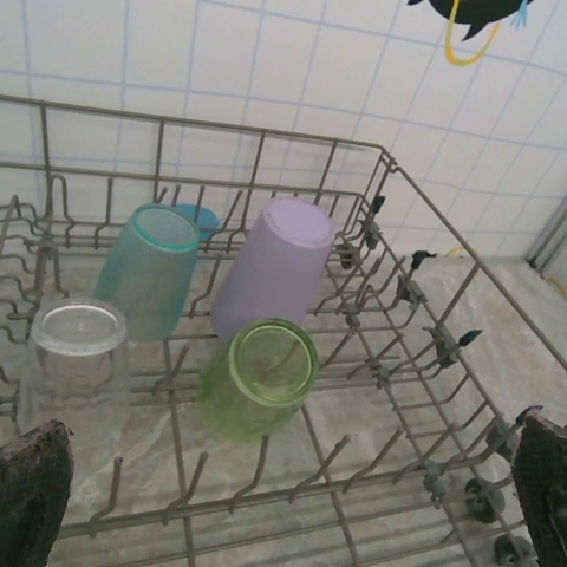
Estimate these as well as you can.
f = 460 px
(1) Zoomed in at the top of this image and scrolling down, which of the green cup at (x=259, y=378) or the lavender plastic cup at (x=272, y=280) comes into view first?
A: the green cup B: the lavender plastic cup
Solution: B
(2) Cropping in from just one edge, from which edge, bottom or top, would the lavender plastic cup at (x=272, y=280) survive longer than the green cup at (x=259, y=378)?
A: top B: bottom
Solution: B
